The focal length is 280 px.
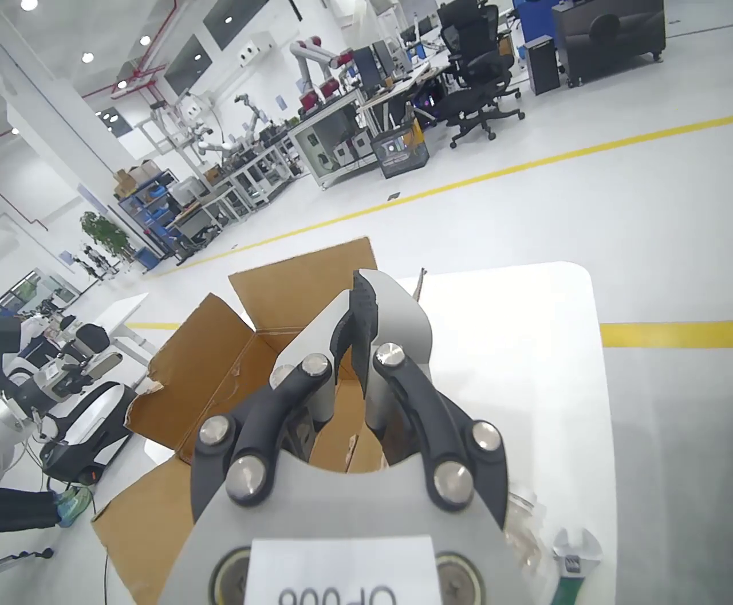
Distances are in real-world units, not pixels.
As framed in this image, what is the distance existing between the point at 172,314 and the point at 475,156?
12.489 feet

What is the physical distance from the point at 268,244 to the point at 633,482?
11.682ft

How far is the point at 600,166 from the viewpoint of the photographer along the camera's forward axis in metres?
1.539

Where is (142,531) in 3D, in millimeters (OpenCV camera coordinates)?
(-234, 260, 282)

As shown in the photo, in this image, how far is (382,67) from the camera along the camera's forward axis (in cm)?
296.4

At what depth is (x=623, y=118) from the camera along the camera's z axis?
1744 millimetres

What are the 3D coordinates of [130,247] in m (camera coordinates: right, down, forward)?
(-4.814, -1.012, 5.748)

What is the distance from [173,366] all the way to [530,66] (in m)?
3.919

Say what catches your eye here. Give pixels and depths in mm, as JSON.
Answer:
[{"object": "bottle", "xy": [523, 514], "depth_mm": 288}, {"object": "box", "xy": [228, 354], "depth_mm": 464}]

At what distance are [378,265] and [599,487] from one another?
1.734 m

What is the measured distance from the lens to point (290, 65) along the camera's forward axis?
5.623 m

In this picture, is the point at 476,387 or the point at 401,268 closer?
the point at 476,387

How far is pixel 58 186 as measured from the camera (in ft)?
18.161

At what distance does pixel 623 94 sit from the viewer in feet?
6.428

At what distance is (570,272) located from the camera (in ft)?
1.514

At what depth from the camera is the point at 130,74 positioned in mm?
5898

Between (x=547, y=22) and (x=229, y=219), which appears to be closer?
(x=547, y=22)

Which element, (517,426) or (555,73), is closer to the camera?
(517,426)
